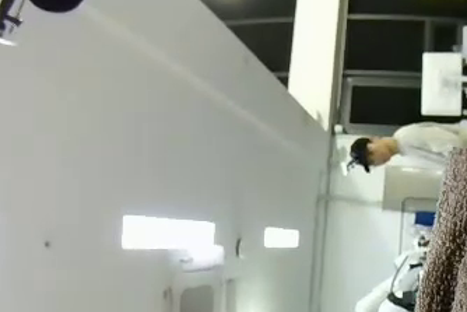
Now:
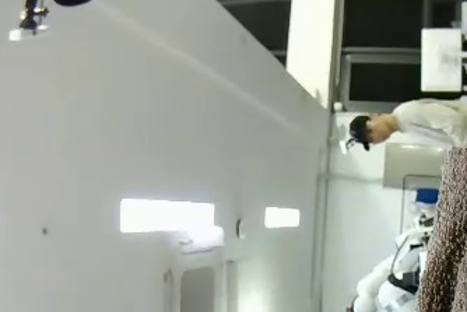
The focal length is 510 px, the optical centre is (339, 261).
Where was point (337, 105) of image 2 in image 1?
[338, 127]
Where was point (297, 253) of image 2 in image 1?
[296, 274]
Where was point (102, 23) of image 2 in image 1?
[108, 40]
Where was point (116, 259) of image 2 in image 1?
[117, 275]
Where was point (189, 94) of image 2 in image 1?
[192, 113]
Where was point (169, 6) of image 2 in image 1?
[175, 25]
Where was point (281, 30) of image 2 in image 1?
[284, 51]
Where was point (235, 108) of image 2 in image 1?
[237, 128]
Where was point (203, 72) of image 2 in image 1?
[206, 91]
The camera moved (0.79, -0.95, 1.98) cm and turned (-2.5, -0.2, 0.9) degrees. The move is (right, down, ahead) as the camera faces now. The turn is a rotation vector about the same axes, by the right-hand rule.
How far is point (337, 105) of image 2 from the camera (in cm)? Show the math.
In image 1: (338, 127)
Lens distortion: too large to triangulate
Depth by eye ≈ 564.5 cm
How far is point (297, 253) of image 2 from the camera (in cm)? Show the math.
In image 1: (296, 274)
Lens distortion: small
With the camera's turn undone = (296, 274) rotated by (2.5, 0.2, -0.9) degrees = (298, 252)
Parallax in x = 298 - 297 = 1 px, too small to triangulate
Depth by eye ≈ 512.1 cm
